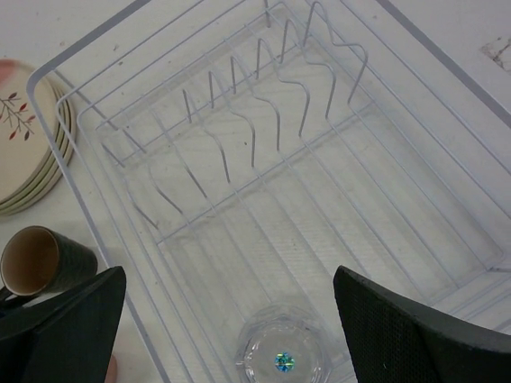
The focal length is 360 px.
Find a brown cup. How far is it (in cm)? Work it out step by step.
Position in the image: (43, 261)
Edge pixels: (26, 228), (49, 292)
Apparent size = sqrt((49 - 26)^2 + (292 - 228)^2) = 68 px
Actual size ≈ 6.9 cm
Distance = focal length * actual size / apparent size = 360 * 6.9 / 68 = 36.5 cm
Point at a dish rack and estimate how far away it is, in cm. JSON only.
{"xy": [261, 150], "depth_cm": 39.6}
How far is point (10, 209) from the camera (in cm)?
42.8
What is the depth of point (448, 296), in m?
0.322
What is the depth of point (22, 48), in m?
0.517
